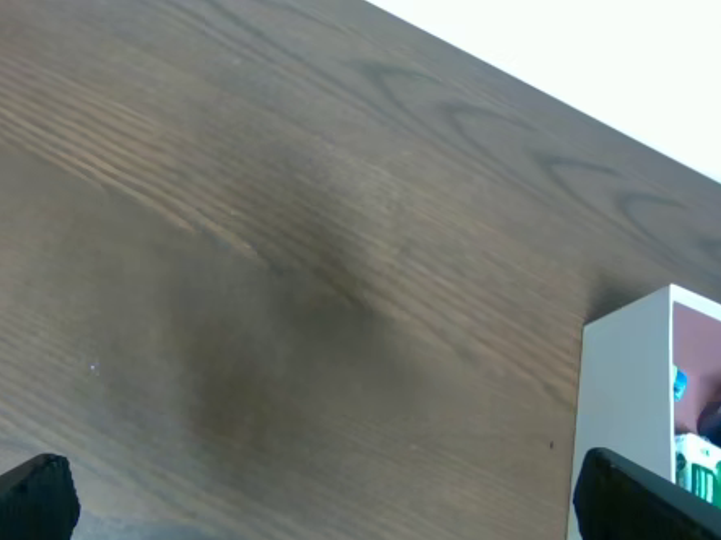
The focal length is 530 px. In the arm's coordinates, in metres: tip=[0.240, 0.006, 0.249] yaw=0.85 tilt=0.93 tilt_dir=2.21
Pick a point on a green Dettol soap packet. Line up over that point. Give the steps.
Green Dettol soap packet: at (708, 469)
Going straight down, the gripper lands at: (192, 523)
Error right in the image: about 0.376 m
Error up in the image: about 0.043 m
Image right, in the arm's axes = (cos(yaw), sin(yaw)) = (cos(0.85), sin(0.85)) = (0.660, 0.751)
Image up, in the arm's axes = (-sin(yaw), cos(yaw)) = (-0.751, 0.660)
Move = error right * image right + error up * image up = 0.376 * (0.660, 0.751) + 0.043 * (-0.751, 0.660) = (0.216, 0.311) m
New position = tip + move = (0.240, 0.006) + (0.216, 0.311) = (0.456, 0.317) m
Length of the move = sqrt(0.216^2 + 0.311^2) = 0.379 m
Already lined up (within 0.02 m)? 0.379 >= 0.02, so no
